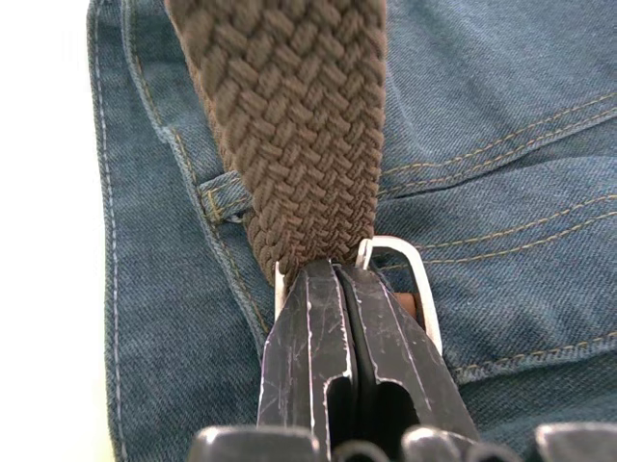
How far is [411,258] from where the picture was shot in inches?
3.91

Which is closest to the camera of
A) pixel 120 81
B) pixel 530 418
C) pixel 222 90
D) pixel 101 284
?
pixel 222 90

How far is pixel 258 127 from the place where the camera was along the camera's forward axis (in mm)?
66

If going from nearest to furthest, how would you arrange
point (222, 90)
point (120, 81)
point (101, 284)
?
point (222, 90)
point (101, 284)
point (120, 81)

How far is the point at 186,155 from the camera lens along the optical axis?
0.123 m

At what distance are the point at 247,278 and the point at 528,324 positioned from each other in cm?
7.4

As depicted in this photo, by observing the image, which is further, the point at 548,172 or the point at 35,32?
the point at 35,32

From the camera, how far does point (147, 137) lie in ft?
0.446

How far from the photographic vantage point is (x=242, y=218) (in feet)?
0.366

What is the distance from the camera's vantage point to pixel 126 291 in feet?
0.359

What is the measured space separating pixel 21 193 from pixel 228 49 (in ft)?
0.370

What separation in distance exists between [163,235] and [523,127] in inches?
5.00

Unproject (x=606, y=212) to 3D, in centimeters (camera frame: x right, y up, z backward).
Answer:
(8.9, 0.6, -11.1)

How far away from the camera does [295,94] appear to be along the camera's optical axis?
6.3cm

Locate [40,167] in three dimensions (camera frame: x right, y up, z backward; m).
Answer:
(-0.096, 0.023, -0.133)

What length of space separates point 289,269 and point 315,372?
0.039 m

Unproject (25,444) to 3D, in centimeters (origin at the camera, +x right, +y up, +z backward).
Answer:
(-7.2, -5.4, -9.5)

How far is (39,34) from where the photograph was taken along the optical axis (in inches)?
6.53

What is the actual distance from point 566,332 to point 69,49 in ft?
0.684

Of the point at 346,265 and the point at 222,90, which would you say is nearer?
the point at 222,90

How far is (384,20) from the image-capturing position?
2.38 inches

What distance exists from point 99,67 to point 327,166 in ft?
0.418

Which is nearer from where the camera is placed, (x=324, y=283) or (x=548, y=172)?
(x=324, y=283)
